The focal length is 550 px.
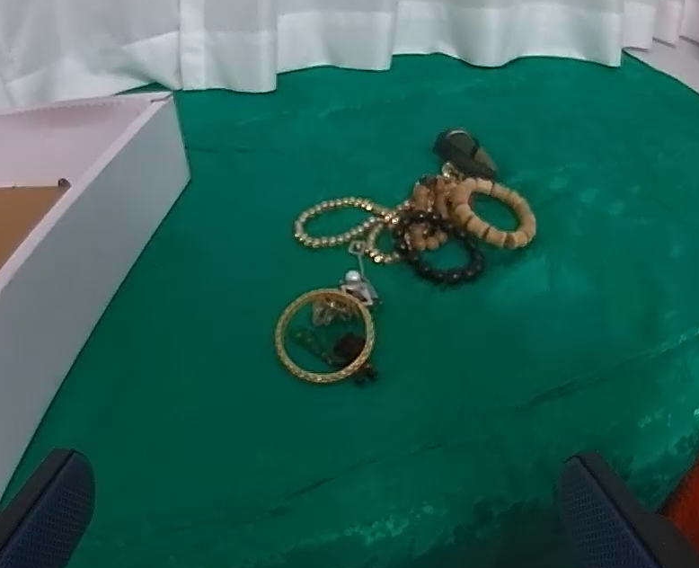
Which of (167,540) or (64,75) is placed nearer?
(167,540)

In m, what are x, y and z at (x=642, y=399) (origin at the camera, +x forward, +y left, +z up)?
(0.326, -0.196, -0.075)

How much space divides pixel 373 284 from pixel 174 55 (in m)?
0.522

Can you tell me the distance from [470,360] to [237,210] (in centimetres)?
26.9

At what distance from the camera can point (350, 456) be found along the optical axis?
314mm

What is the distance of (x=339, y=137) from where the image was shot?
24.37 inches

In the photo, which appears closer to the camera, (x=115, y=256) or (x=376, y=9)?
(x=115, y=256)

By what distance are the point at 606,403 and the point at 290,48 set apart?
0.660 m

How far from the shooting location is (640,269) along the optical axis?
1.399ft

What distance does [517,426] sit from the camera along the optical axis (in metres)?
0.319

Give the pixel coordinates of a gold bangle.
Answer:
[326,338]

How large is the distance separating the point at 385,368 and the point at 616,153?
0.413m

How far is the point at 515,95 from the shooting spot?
69.2 cm

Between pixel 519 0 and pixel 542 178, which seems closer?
pixel 542 178

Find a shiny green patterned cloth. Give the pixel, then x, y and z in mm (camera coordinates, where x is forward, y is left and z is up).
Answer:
[598, 331], at (377, -183, -34)

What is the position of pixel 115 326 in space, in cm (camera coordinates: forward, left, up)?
(40.7, 18.3, -3.3)

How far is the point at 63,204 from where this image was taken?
1.187ft

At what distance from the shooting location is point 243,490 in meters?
0.299

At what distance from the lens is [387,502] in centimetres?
28.8
